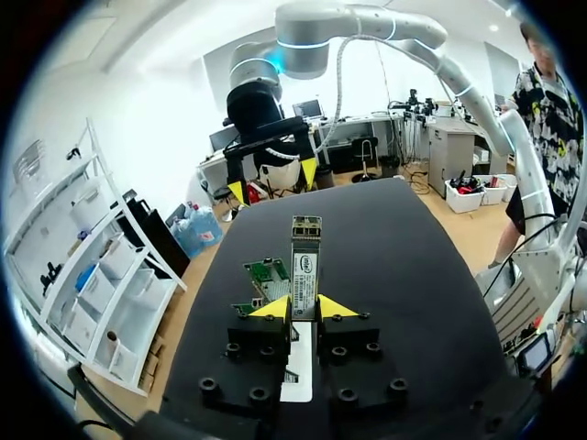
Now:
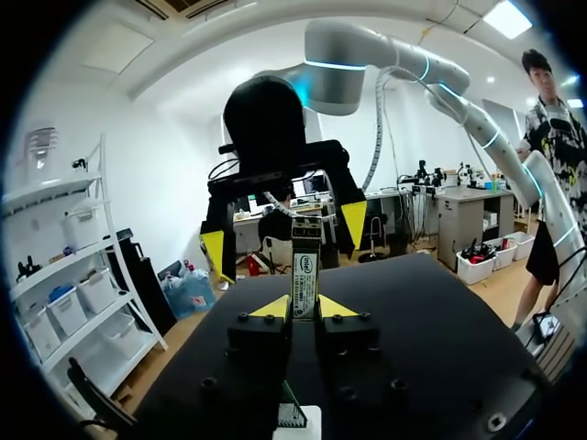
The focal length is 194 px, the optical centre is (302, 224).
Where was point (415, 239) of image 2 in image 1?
[407, 162]
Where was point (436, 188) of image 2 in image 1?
[426, 117]
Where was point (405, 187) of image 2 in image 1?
[397, 112]
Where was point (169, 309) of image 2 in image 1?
[181, 251]
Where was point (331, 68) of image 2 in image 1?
[298, 48]
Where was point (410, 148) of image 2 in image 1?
[402, 76]
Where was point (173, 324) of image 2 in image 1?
[188, 264]
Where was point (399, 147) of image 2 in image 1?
[390, 73]
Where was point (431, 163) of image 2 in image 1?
[423, 92]
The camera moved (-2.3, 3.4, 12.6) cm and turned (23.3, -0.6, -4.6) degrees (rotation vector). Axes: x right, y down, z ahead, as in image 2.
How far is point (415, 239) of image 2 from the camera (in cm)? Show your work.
Same point in image 1: (407, 162)
Lens distortion: too large to triangulate
Estimated depth ≈ 238.6 cm
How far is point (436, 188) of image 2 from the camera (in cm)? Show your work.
Same point in image 1: (426, 117)
Lens distortion: too large to triangulate
Estimated depth ≈ 165.4 cm
